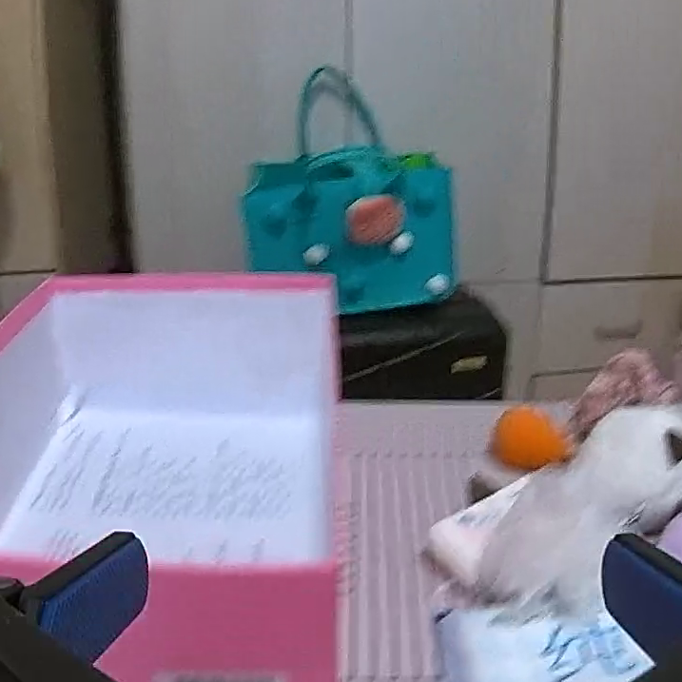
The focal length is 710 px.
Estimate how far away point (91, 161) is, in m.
1.25
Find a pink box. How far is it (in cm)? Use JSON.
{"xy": [168, 411], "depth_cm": 50.2}
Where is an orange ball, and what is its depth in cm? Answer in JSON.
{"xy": [528, 441], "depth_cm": 45.3}
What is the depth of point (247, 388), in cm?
49.6
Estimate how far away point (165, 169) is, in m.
1.04
